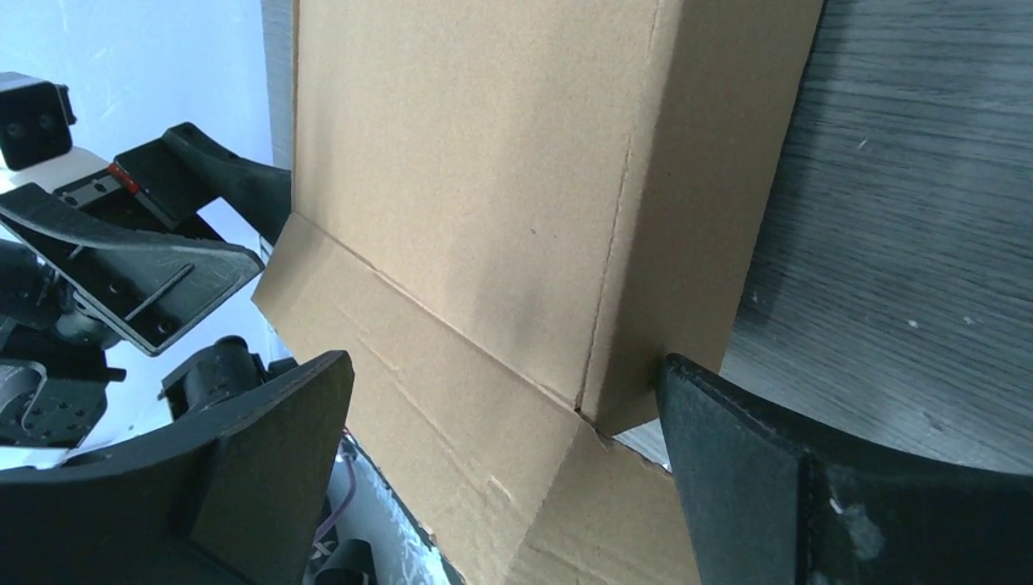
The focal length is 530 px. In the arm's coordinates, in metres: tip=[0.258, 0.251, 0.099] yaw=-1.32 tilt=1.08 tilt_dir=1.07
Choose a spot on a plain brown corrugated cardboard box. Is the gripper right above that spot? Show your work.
Plain brown corrugated cardboard box: pixel (540, 137)
Where the gripper would land: (531, 354)
Offset right in the picture ≈ -0.004 m
Offset up in the picture ≈ 0.063 m
Picture right, in the arm's axes = (cos(yaw), sin(yaw)) = (cos(-1.32), sin(-1.32)) = (0.248, -0.969)
Picture up, in the arm's axes = (-sin(yaw), cos(yaw)) = (0.969, 0.248)
Move = offset right × picture right + offset up × picture up = -0.004 × (0.248, -0.969) + 0.063 × (0.969, 0.248) = (0.060, 0.019) m
Target = tip + move = (0.258, 0.251) + (0.060, 0.019) = (0.318, 0.270) m
Length of the move = √(0.060² + 0.019²) = 0.063 m
Lined up (within 0.02 m)? 0.063 ≥ 0.02, so no
